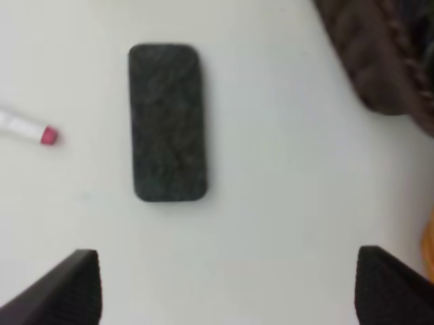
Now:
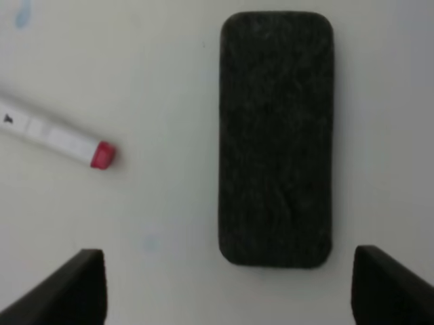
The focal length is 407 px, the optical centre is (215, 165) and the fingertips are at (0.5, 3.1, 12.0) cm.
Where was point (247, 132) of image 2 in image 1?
[148, 117]
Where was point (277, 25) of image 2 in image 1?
[163, 51]
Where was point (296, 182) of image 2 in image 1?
[182, 147]
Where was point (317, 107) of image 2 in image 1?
[192, 99]
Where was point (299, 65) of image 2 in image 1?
[179, 75]
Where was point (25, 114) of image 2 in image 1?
out of view
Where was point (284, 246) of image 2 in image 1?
[177, 188]
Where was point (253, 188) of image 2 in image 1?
[155, 152]
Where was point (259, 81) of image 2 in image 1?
[154, 85]
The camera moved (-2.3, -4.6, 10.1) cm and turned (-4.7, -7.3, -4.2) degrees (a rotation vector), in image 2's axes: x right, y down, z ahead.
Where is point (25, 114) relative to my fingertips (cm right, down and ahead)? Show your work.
Same point in image 1: out of view, so can't triangulate
Depth ≈ 18.7 cm
Right of the camera = (x - centre x) · depth / focal length = (25 - 215) · 18.7 / 407 = -8.7 cm
Down from the camera = (y - centre y) · depth / focal length = (114 - 165) · 18.7 / 407 = -2.3 cm
From the fingertips = (right, down, depth) - fingertips = (-8.7, -2.3, 18.7) - (0.5, 3.1, 12.0) = (-9.2, -5.4, 6.7) cm
Between the fingers? no
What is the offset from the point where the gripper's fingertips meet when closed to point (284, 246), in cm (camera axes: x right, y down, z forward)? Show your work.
Same point in image 1: (177, 188)
Lens distortion: small
Corrected for the turn = (177, 188) rotated by (4.7, 7.3, 4.2) degrees = (229, 154)
Disparity in y = 154 - 246 = -92 px
Pixels from centre = 154 - 165 = -11 px
Depth = (focal length · move down - pixels from centre · move ahead) / disparity = (407 · (-4.6) - (-11) · 10.1) / (-92) = (-1872.2 - (-111.1)) / (-92) = -1761.1 / (-92) = 19.1 cm
Right of the camera = (x - centre x) · depth / focal length = (284 - 215) · 19.1 / 407 = 3.2 cm
Down from the camera = (y - centre y) · depth / focal length = (246 - 165) · 19.1 / 407 = 3.8 cm
From the fingertips = (right, down, depth) - fingertips = (3.2, 3.8, 19.1) - (0.5, 3.1, 12.0) = (2.7, 0.7, 7.1) cm
Between the fingers? no
